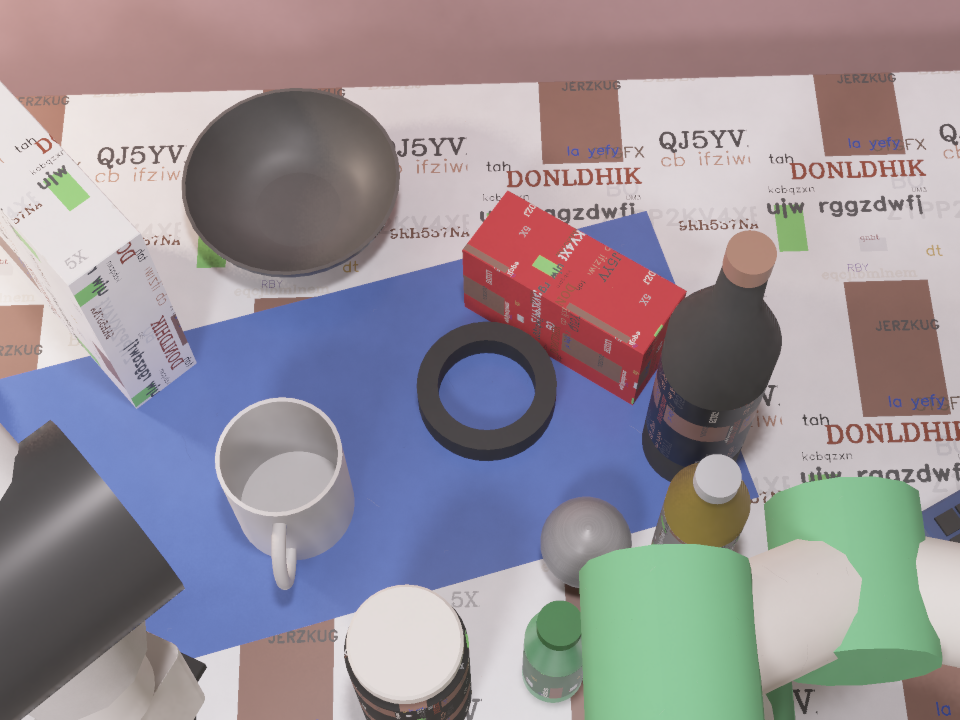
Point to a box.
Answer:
[569,295]

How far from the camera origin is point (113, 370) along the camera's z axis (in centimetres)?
111.4

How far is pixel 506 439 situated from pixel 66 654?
0.59m

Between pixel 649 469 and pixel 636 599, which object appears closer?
pixel 636 599

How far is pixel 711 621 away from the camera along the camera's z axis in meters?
0.69

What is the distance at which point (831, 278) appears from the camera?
1213 millimetres

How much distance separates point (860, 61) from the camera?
60.46 inches

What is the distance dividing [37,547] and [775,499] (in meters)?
0.42

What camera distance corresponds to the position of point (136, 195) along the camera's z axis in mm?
1252

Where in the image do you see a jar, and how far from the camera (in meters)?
(409, 656), 0.932 meters

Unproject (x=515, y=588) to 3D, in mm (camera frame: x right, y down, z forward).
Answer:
(26, 170, 1106)

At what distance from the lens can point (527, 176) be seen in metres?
1.26

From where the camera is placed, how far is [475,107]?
1.29 metres

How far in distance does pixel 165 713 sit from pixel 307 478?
431mm

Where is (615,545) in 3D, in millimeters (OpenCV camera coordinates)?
(96, 132, 1058)

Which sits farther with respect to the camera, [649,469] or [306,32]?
[306,32]

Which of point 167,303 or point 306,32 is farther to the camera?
point 306,32

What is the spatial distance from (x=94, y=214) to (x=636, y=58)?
0.70 metres

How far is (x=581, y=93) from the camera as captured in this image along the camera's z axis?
1292 mm
